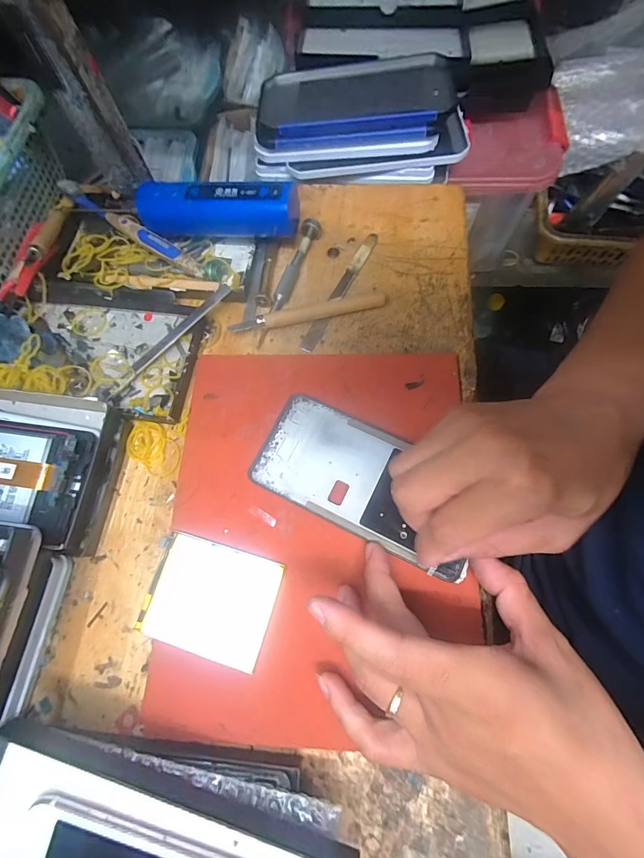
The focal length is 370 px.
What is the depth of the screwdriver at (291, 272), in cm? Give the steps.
Edge pixels: (315, 220), (277, 311)
True span across the view ≈ 8.4 cm
Apparent span = √((315 - 277)² + (311 - 220)²) = 99 px
Depth = focal length · true span / apparent span = 370 · 8.4 / 99 = 31.4 cm
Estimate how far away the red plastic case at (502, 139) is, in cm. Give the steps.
Edge pixels: (450, 168), (561, 168)
True span across the view ≈ 11.9 cm
Apparent span = 561 - 450 = 111 px
Depth = focal length · true span / apparent span = 370 · 11.9 / 111 = 39.7 cm
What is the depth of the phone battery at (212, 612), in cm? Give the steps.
Edge pixels: (153, 581), (270, 620)
True span across the view ≈ 7.9 cm
Apparent span = √((270 - 153)² + (620 - 581)²) = 123 px
Depth = focal length · true span / apparent span = 370 · 7.9 / 123 = 23.8 cm
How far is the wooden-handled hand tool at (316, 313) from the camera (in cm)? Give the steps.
Edge pixels: (227, 330), (386, 298)
True span across the view ≈ 13.3 cm
Apparent span = √((386 - 227)² + (330 - 298)²) = 162 px
Depth = focal length · true span / apparent span = 370 · 13.3 / 162 = 30.4 cm
